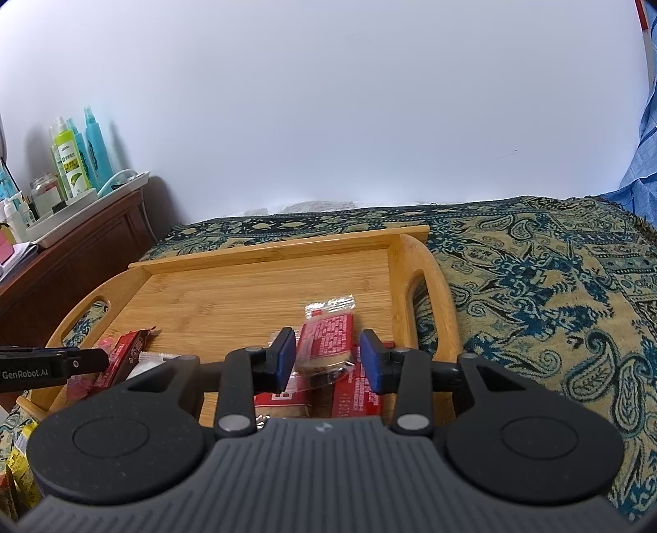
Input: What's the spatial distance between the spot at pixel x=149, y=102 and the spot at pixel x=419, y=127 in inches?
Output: approximately 20.5 inches
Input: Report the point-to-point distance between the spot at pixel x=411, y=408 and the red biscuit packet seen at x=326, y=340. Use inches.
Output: approximately 4.8 inches
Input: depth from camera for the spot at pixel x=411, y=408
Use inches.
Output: approximately 2.5 inches
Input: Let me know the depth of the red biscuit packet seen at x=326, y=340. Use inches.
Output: approximately 7.1 inches
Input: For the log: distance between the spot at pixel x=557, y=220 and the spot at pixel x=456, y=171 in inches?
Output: approximately 7.4 inches
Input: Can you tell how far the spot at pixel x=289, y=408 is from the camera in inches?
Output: approximately 6.1 inches
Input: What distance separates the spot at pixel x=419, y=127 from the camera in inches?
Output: approximately 16.8 inches
